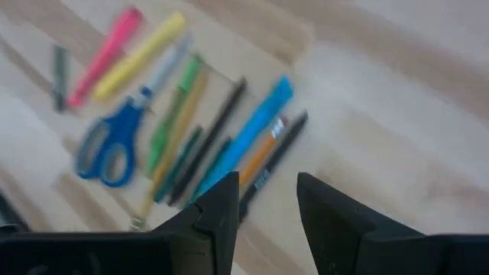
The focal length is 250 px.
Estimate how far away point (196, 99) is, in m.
0.261
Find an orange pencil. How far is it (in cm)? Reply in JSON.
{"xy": [277, 131], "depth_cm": 23.3}
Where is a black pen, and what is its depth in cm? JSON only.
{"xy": [231, 102], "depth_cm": 24.7}
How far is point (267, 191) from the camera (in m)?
0.230
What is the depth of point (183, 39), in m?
0.276
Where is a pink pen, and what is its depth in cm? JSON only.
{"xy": [126, 24], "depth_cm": 29.4}
